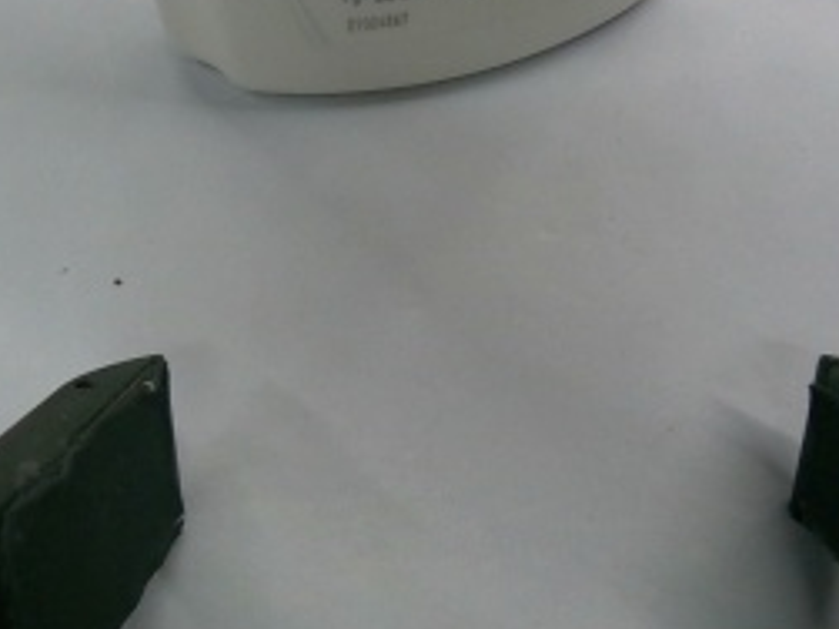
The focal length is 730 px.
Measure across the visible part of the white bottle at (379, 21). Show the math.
True size ~ 8.0 cm
Opposite edges: (165, 21), (603, 21)
Apparent size = 603 - 165 = 438 px
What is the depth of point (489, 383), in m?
0.109
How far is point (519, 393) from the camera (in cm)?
10.8
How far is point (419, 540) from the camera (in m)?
0.099
